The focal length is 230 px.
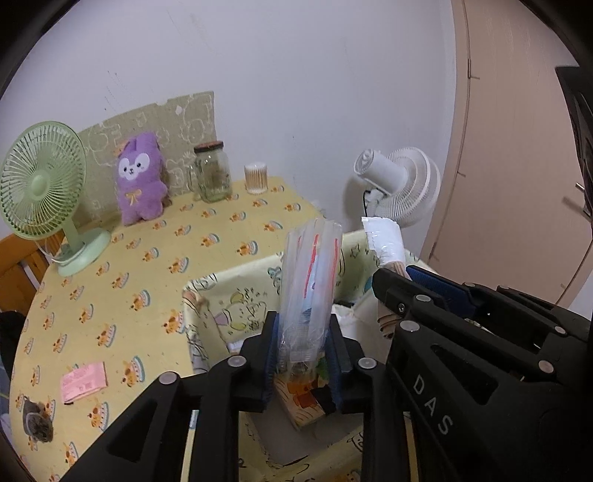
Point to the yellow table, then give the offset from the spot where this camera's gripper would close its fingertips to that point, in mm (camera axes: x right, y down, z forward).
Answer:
(110, 296), offset (-299, 25, 137)

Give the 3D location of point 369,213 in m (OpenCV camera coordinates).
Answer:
(0.230, -0.151, 0.710)

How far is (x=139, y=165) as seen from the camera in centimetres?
40.1

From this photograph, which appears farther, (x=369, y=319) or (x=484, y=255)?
(x=484, y=255)

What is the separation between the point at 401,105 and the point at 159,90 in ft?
2.71

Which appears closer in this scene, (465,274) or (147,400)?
(147,400)

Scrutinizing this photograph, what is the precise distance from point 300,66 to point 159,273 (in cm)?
64.0

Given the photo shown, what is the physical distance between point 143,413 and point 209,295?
127mm

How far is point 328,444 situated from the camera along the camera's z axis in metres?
0.14

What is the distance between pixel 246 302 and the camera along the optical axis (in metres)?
0.19

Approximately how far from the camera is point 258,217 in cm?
44.2

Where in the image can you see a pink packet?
(83, 381)

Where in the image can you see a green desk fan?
(40, 185)

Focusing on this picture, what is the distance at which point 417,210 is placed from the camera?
594 mm

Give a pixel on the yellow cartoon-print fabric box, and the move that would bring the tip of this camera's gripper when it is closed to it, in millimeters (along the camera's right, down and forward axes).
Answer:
[222, 300], offset (-62, -1, 47)

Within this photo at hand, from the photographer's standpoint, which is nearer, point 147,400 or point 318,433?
point 147,400

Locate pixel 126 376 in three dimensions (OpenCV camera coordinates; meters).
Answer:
(-0.196, 0.133, 0.177)

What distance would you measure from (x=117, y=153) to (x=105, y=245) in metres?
0.24

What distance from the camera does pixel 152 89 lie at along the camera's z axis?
0.36 m

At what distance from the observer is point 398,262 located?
0.429 ft

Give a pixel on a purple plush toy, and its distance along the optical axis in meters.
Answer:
(140, 178), 0.405 meters

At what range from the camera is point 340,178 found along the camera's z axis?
2.534ft
